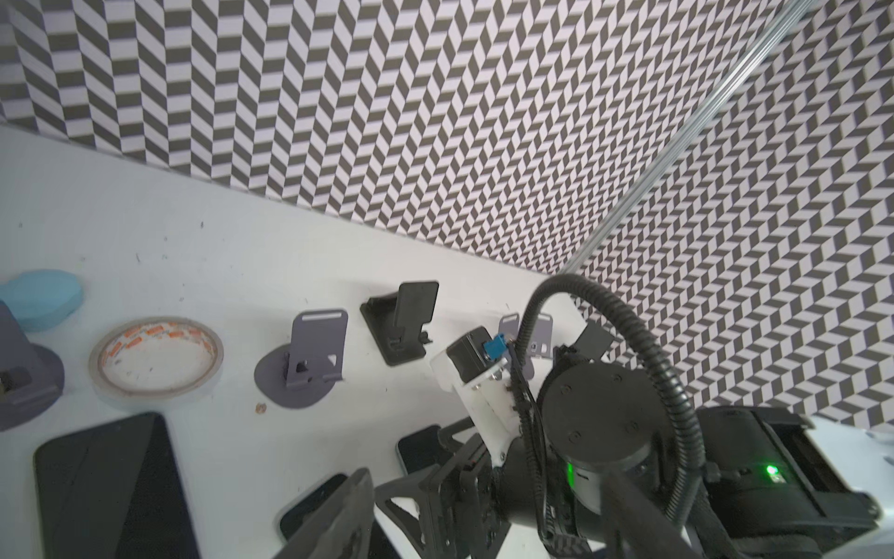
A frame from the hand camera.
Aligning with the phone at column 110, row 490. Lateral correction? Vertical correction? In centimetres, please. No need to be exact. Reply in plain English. It needs 29 cm left and 14 cm down.
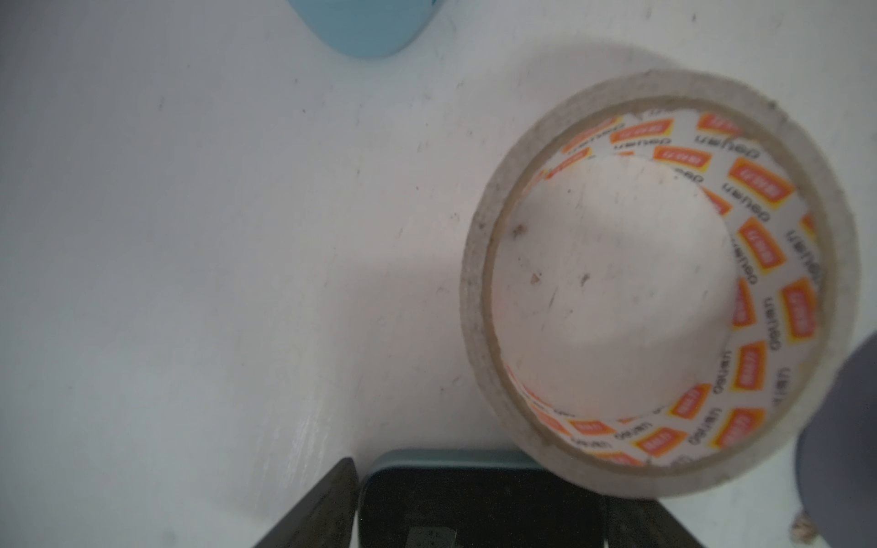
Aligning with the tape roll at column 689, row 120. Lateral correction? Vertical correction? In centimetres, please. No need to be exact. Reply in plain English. It needs 5 cm right and 9 cm up.
